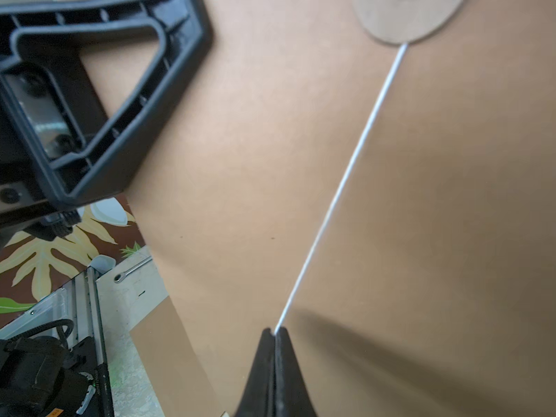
(1) Let me know the depth of the spot at pixel x=317, y=296.
Solution: About 0.098 metres
(2) Does the spot at pixel x=494, y=272 appear deeper in the image than the spot at pixel x=303, y=309?
Solution: Nope
(3) Based on this photo, what's the distance between the spot at pixel x=132, y=207 and the spot at pixel x=303, y=309?
Solution: About 0.095 metres
